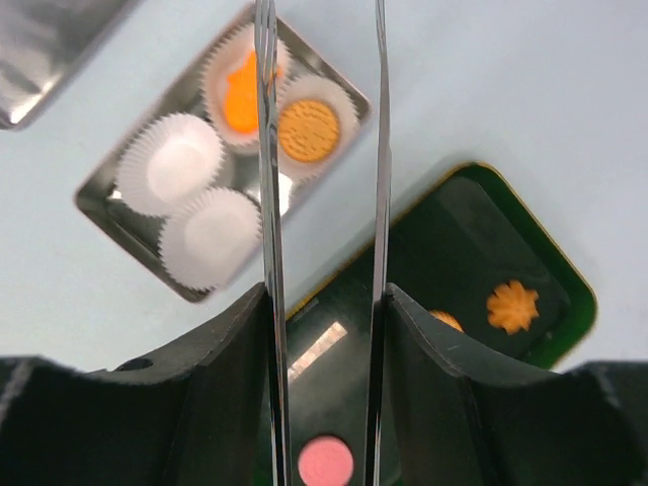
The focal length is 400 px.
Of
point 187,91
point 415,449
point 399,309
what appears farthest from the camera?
point 187,91

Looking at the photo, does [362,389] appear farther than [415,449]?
Yes

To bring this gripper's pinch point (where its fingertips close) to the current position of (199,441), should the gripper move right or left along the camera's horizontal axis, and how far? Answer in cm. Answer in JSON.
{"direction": "left", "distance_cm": 2.2}

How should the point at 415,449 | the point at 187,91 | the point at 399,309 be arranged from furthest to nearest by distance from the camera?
1. the point at 187,91
2. the point at 399,309
3. the point at 415,449

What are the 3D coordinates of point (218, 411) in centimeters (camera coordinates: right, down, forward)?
(-2.3, 3.4, 8.0)

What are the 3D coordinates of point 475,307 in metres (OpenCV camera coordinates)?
(0.125, 0.052, 0.335)

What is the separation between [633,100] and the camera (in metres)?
0.34

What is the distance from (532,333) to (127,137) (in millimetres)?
356

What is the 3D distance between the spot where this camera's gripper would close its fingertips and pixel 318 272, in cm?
17.6

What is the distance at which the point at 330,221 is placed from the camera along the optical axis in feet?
1.06

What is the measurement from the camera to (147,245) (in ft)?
1.00

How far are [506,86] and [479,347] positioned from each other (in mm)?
317

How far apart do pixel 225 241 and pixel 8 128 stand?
0.18 m

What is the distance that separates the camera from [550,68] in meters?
0.34

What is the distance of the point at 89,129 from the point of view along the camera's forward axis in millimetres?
304

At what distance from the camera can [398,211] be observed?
0.33 metres

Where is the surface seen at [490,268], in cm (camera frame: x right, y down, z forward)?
(13.8, 1.9, 33.6)

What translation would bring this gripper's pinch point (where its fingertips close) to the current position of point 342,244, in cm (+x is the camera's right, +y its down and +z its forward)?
(1.3, -1.8, 17.6)

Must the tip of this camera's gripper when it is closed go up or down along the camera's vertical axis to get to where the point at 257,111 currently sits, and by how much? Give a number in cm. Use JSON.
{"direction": "up", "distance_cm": 11.7}

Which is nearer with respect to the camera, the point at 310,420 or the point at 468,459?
the point at 468,459

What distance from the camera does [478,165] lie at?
314mm

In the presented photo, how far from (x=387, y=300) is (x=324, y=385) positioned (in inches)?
8.57

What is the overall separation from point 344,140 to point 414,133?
2.67 inches

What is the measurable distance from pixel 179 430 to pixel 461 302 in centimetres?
30.6

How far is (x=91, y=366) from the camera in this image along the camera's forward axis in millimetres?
310

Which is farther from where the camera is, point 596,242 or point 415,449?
point 596,242

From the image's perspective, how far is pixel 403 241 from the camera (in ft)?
1.08
